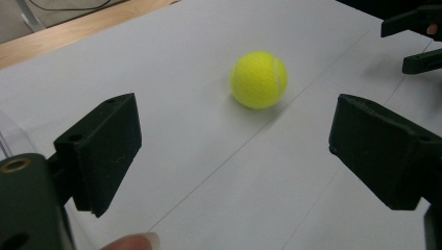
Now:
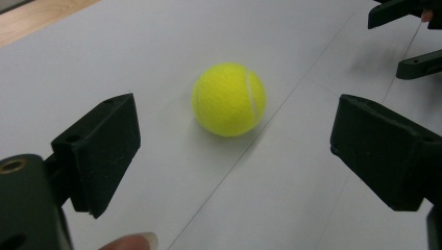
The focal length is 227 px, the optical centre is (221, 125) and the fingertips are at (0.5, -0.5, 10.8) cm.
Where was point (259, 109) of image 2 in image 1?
[282, 86]
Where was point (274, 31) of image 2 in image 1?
[298, 39]
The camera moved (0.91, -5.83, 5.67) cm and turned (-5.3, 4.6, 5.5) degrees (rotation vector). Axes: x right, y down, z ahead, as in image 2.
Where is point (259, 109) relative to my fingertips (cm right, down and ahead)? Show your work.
Same point in image 1: (282, 86)
Lens distortion: small
With the camera's turn undone = (282, 86) rotated by (5.3, -4.6, -5.5) degrees = (259, 60)
Disparity in y = 60 - 109 = -49 px
Pixels from centre = 60 - 125 = -65 px
Depth = (focal length × move down - pixels from centre × move ahead) / disparity = (227 × (-5.83) - (-65) × 5.67) / (-49) = (-1323.41 - (-368.55)) / (-49) = -954.86 / (-49) = 19.5 cm
Right of the camera = (x - centre x) × depth / focal length = (259 - 221) × 19.5 / 227 = 3.3 cm
Down from the camera = (y - centre y) × depth / focal length = (109 - 125) × 19.5 / 227 = -1.4 cm
Offset = (right, down, depth) - fingertips = (3.3, -1.4, 19.5) - (0.5, -0.5, 10.8) = (2.8, -0.9, 8.7) cm
If I closed now, would that point be between the fingertips? no
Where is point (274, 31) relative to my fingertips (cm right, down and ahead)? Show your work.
Same point in image 1: (298, 39)
Lens distortion: small
With the camera's turn undone = (298, 39) rotated by (5.3, -4.6, -5.5) degrees = (271, 10)
Disparity in y = 10 - 31 = -21 px
Pixels from centre = 10 - 125 = -115 px
Depth = (focal length × move down - pixels from centre × move ahead) / disparity = (227 × (-5.83) - (-115) × 5.67) / (-21) = (-1323.41 - (-652.05)) / (-21) = -671.36 / (-21) = 32.0 cm
Right of the camera ≈ 7.6 cm
Down from the camera ≈ -13.3 cm
Offset = (right, down, depth) - fingertips = (7.6, -13.3, 32.0) - (0.5, -0.5, 10.8) = (7.1, -12.8, 21.2) cm
If I closed now, would that point be between the fingertips? no
